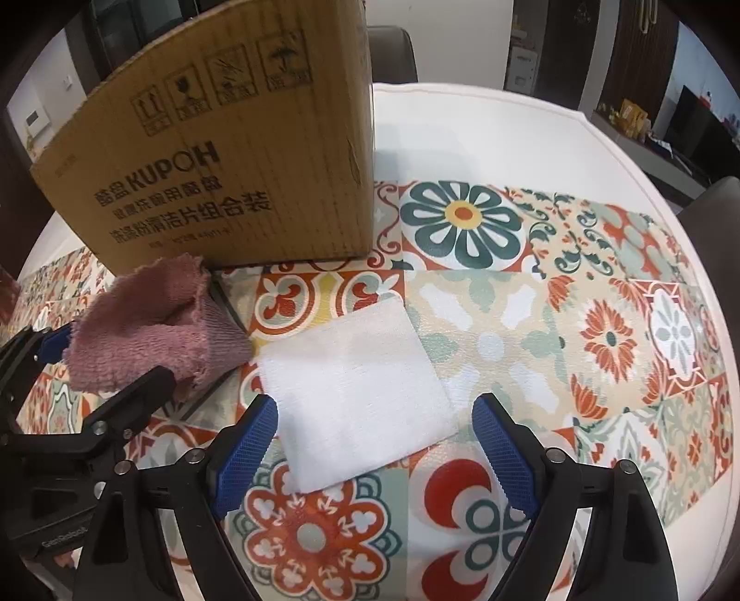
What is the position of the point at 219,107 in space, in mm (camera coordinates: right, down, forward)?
(-60, -82, 75)

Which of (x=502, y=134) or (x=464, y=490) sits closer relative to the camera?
(x=464, y=490)

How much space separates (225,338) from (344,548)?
0.119 m

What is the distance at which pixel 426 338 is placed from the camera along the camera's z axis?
0.478 feet

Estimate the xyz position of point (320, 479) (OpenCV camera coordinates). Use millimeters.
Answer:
(-25, 74, 114)

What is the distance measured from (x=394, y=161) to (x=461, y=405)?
0.669ft

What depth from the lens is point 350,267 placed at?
170 mm

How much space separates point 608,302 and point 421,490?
6.69 inches

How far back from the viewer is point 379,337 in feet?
0.465

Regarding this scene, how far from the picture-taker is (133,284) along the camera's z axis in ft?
0.378

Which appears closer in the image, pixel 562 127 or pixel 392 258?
pixel 392 258

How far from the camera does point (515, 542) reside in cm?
9.3

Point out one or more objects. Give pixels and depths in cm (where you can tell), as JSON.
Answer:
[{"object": "pink cloth", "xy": [153, 324]}, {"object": "folded white cloth", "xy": [356, 393], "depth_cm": 13.0}, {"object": "round table", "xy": [486, 130], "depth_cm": 25.3}]

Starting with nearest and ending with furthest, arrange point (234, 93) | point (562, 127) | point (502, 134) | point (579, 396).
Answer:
point (234, 93) < point (579, 396) < point (502, 134) < point (562, 127)

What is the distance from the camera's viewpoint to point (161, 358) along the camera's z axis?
0.346 feet

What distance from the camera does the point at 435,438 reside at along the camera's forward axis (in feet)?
0.399

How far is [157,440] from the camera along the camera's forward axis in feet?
0.410

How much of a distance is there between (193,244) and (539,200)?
259 millimetres
